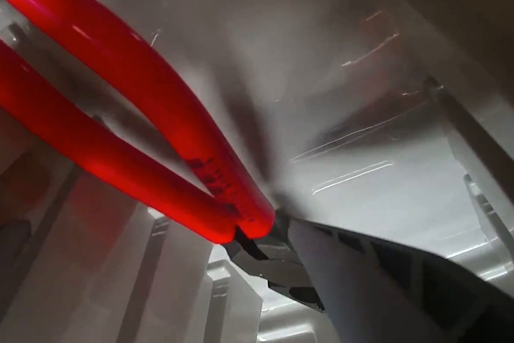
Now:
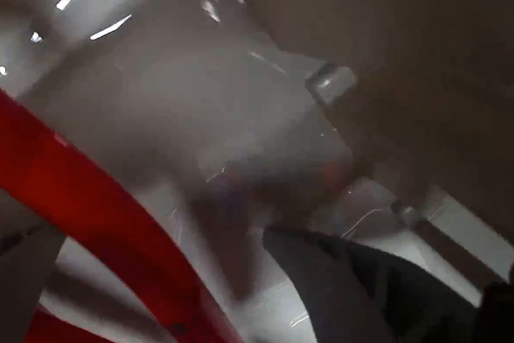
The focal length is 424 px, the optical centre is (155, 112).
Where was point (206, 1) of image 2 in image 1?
moved
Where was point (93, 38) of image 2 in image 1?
moved
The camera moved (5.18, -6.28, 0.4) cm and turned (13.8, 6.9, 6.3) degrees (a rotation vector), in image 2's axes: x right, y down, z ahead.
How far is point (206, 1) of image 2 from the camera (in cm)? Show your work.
Match in image 1: it moved, so can't triangulate
Estimated depth ≈ 9.7 cm
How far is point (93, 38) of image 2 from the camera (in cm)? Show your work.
Match in image 1: it moved, so can't triangulate
Estimated depth ≈ 10.1 cm
